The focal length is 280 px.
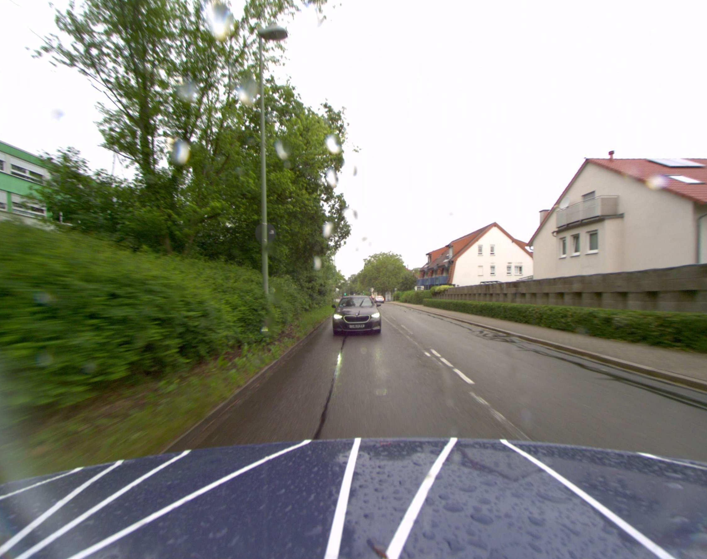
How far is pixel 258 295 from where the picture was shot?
829 cm

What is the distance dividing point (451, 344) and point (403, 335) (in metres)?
2.21

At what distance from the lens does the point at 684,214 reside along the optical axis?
13.2 meters

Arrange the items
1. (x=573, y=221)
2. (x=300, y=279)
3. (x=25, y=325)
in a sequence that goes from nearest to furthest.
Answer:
(x=25, y=325) < (x=300, y=279) < (x=573, y=221)

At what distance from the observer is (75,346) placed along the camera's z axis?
3.09 meters

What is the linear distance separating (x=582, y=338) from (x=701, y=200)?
33.2 ft

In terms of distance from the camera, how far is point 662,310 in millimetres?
7630

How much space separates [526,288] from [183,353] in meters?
15.2

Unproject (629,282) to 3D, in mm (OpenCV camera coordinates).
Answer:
(8654, 115, 8727)

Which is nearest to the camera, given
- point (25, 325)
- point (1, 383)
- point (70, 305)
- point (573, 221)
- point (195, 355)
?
point (1, 383)

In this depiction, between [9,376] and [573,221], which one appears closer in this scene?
[9,376]

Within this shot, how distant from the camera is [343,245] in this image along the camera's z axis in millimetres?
20423

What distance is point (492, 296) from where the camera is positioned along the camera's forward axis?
730 inches

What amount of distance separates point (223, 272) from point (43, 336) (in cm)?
728

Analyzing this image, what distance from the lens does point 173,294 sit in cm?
476

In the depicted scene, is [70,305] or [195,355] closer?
[70,305]

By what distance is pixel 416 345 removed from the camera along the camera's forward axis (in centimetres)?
868

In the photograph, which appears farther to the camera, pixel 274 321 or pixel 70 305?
pixel 274 321

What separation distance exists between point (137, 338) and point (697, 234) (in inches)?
822

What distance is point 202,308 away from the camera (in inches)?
217

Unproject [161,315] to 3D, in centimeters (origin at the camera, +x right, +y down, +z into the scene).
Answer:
(-278, 53, 416)

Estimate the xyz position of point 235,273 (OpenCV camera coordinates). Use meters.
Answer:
(-4.27, -0.20, 10.44)

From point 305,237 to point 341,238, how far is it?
3083 mm
